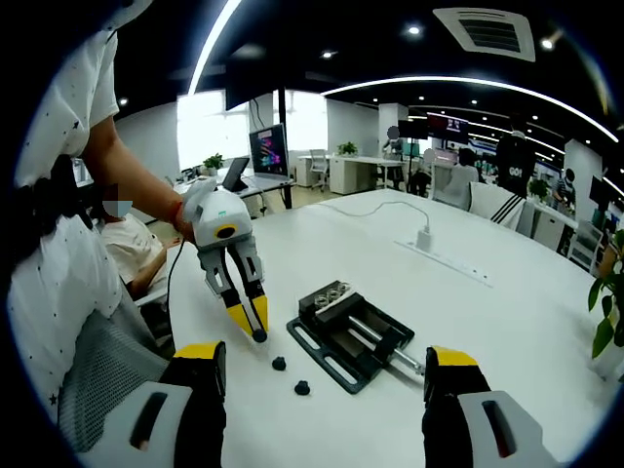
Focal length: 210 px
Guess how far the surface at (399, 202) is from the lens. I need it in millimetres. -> Approx. 935 millimetres
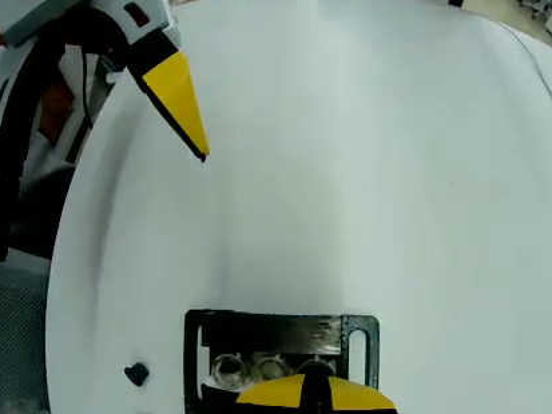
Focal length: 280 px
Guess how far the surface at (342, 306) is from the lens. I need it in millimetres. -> Approx. 183 millimetres
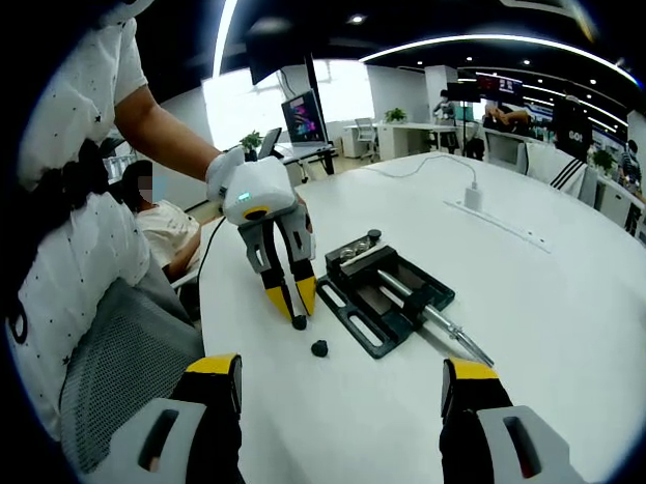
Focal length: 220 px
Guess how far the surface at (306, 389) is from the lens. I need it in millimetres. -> Approx. 187 millimetres
